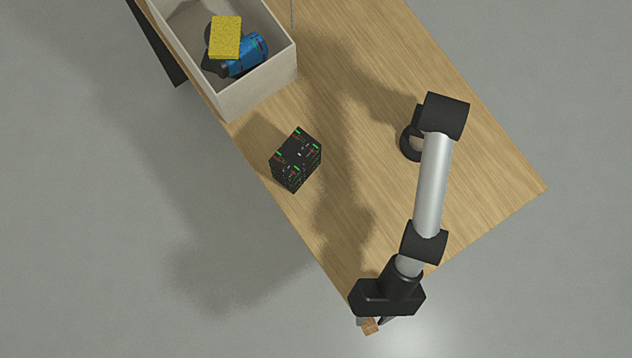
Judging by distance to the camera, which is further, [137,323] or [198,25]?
[137,323]

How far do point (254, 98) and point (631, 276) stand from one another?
1.592 metres

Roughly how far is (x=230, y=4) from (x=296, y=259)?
1063 mm

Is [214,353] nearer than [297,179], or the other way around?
[297,179]

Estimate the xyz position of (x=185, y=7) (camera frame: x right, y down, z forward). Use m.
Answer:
(-0.314, -0.410, 1.866)

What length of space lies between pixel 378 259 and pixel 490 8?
56.80 inches

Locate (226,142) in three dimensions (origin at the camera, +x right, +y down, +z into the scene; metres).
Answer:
(-0.315, -0.130, 2.750)

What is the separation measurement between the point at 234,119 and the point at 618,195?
1.547 m

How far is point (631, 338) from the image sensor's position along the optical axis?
2621 mm

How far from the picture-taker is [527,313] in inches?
103.77

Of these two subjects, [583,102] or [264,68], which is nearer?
[264,68]

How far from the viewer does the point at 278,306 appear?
2638mm

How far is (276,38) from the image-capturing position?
1758mm

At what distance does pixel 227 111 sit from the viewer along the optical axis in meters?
1.738

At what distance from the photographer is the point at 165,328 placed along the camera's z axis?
8.605 feet

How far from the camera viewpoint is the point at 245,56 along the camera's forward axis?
170.0 cm

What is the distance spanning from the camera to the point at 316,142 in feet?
5.356
